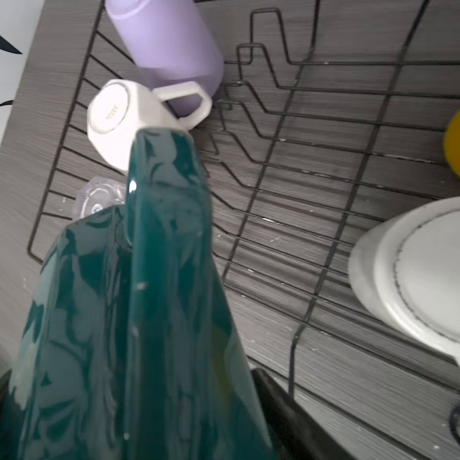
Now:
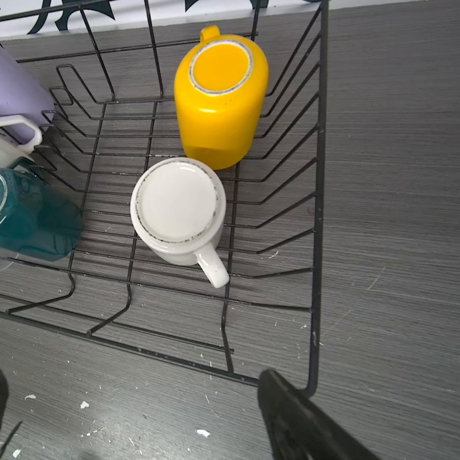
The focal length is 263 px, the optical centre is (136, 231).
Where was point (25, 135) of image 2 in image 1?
[187, 105]
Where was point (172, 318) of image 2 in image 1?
[360, 383]
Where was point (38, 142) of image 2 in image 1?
[204, 115]
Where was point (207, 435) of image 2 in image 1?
out of view
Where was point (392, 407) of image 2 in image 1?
out of view
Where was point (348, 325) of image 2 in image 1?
out of view
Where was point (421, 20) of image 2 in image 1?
out of view
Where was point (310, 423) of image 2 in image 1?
on the gripper
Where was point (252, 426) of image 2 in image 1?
out of view
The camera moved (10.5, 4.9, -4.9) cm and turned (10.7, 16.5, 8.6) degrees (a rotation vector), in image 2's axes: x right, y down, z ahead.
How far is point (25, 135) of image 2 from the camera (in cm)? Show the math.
In image 1: (187, 105)
Lens distortion: small, but non-square pixels can throw off triangulation
Depth by eye ≈ 34.8 cm
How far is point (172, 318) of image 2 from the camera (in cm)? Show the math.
In image 1: (360, 383)
Lens distortion: small, but non-square pixels can throw off triangulation
Depth by eye ≈ 30.4 cm
